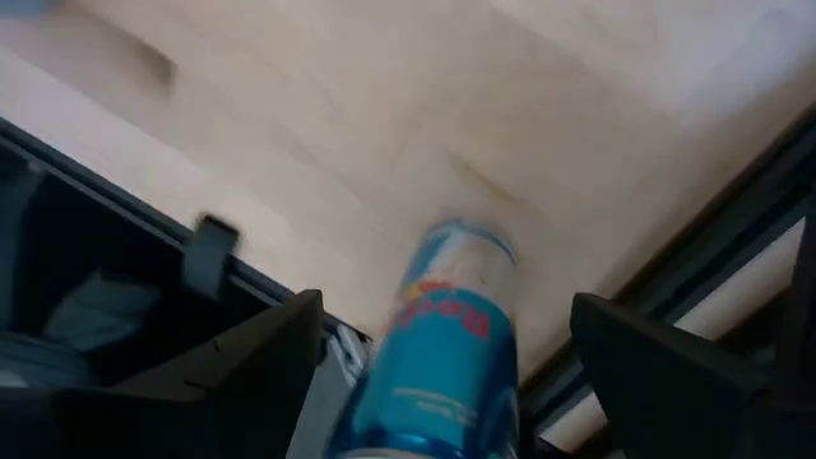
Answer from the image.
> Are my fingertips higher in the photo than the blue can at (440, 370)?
yes
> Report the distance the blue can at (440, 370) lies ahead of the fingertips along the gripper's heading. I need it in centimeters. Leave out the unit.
1.2
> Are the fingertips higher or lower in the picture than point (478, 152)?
lower
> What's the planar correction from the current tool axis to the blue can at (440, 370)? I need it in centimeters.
0.1 left; 3.2 down
